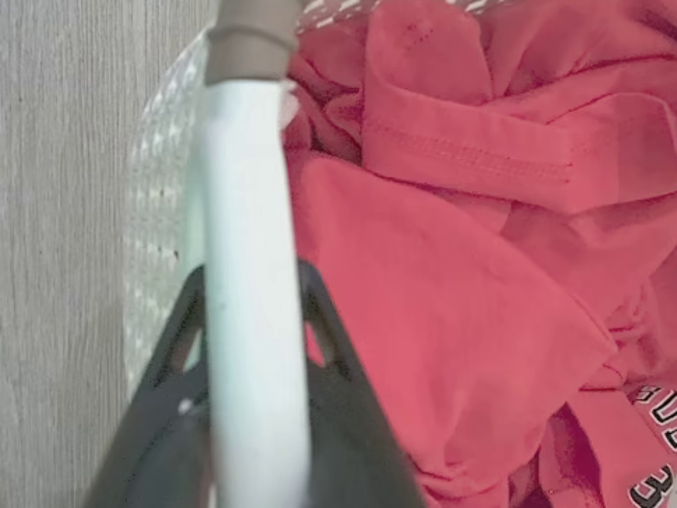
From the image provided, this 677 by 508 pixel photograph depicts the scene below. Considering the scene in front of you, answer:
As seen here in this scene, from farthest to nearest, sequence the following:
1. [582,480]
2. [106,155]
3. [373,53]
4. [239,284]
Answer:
1. [106,155]
2. [582,480]
3. [373,53]
4. [239,284]

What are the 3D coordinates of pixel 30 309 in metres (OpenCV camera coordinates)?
(-0.196, 0.035, 0.418)

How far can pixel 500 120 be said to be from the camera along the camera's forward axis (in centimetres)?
19.3

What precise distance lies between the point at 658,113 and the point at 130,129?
1.052ft

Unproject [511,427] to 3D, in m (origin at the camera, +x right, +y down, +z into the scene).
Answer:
(0.049, 0.049, 0.205)

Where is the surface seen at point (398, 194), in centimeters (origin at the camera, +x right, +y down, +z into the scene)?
(1.6, -1.7, 19.3)

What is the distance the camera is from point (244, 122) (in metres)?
0.08

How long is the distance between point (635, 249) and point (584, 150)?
48 millimetres

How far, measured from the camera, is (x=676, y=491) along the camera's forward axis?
0.30 metres

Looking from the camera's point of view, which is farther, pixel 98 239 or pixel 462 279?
pixel 98 239

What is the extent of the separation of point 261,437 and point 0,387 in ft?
1.33

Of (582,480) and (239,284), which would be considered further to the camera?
(582,480)

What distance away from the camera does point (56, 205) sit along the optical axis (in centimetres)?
41.5

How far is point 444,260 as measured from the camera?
196mm

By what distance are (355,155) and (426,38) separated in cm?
3.9

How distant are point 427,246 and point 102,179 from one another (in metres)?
0.29

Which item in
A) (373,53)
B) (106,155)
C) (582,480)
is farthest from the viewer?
(106,155)

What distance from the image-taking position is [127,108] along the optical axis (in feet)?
1.39

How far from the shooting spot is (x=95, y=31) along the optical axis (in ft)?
1.34

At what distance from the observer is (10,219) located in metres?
0.40

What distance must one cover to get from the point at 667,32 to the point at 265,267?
0.18 meters

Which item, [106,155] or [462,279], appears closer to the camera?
[462,279]

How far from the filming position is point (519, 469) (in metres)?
0.24
